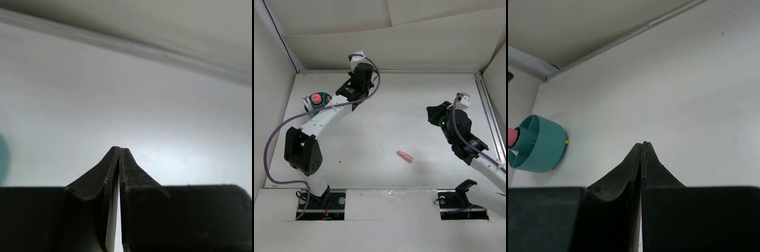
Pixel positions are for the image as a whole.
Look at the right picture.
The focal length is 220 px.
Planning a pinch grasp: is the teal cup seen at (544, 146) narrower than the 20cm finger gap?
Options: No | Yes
Yes
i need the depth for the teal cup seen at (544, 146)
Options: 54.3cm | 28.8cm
54.3cm
